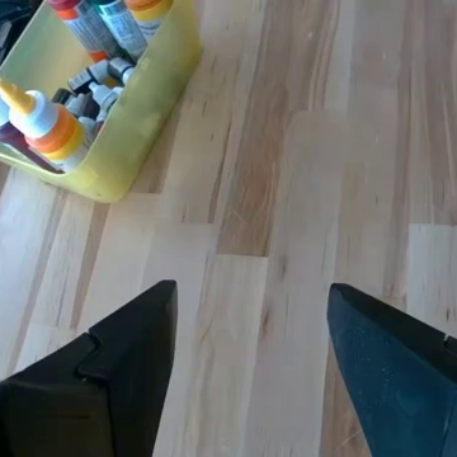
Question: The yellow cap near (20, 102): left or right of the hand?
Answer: left

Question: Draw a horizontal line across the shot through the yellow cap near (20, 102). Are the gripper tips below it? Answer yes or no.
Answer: yes

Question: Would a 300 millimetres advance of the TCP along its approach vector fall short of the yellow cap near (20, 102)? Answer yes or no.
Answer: no

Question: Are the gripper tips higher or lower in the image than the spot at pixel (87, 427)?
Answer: higher

